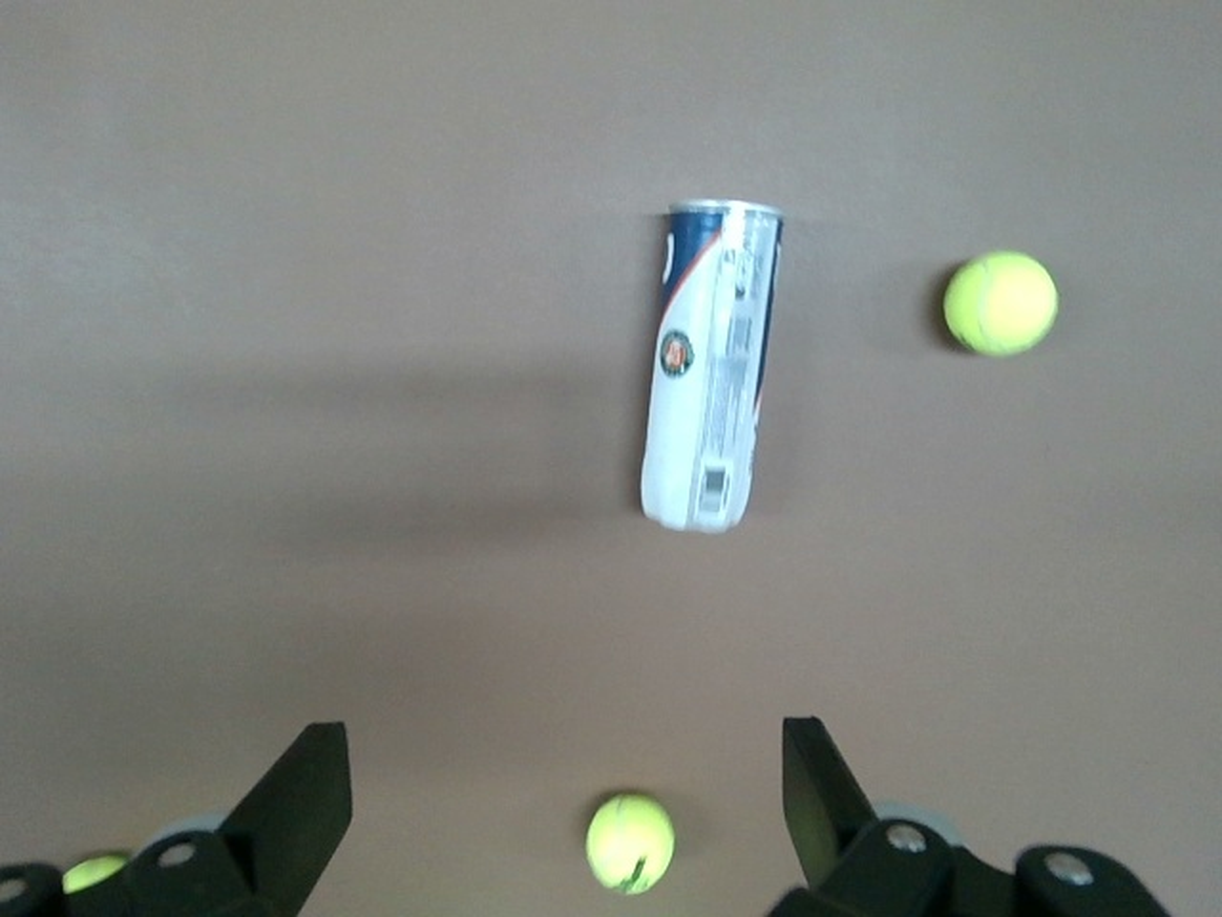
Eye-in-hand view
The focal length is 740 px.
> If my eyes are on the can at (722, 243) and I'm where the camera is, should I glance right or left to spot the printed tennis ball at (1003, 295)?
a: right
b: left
a
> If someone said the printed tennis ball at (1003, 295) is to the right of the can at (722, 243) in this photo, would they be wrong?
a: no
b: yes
a
